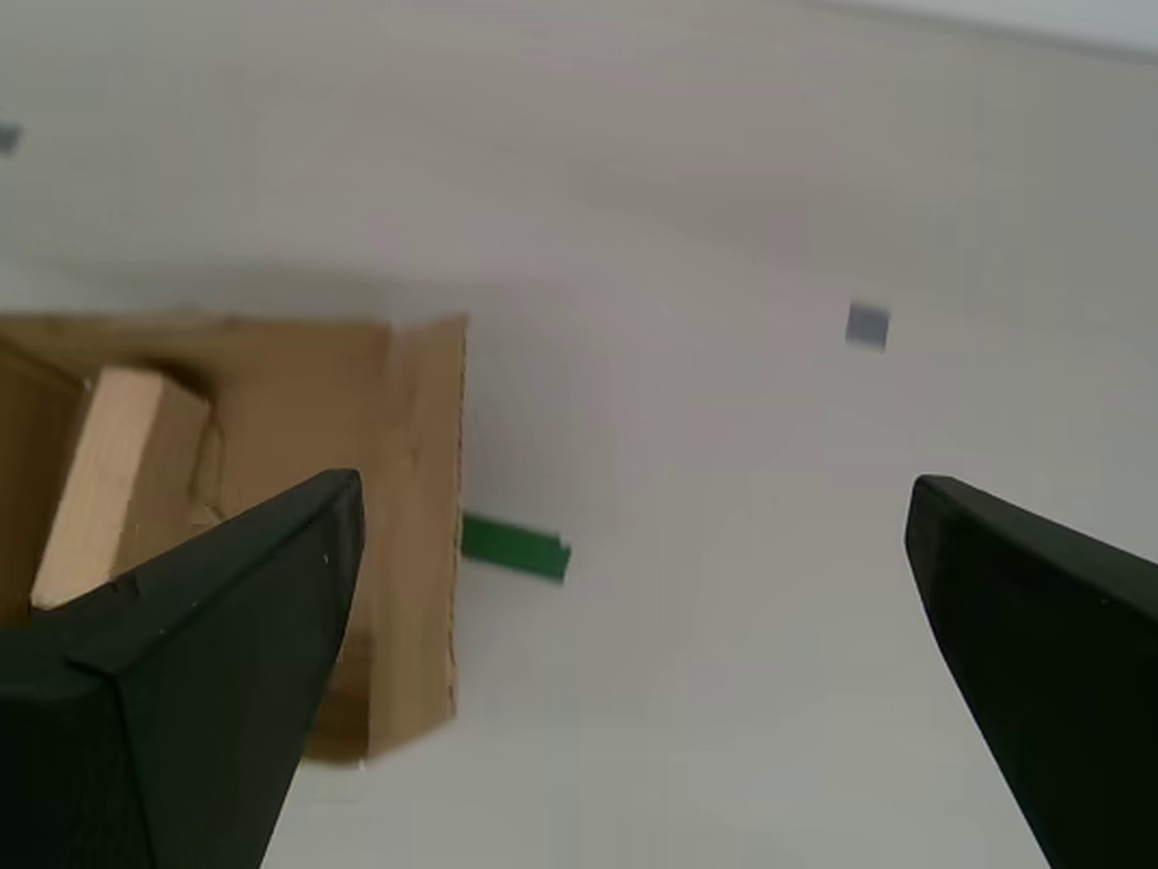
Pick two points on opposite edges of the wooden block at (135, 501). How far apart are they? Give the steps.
Real size ~ 7.0 cm
Opposite edges: (68, 481), (188, 517)
Apparent size = sqrt((188 - 68)**2 + (517 - 481)**2) = 125 px
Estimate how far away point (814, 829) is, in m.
0.43
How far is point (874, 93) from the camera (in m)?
0.56
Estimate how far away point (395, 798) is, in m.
0.44
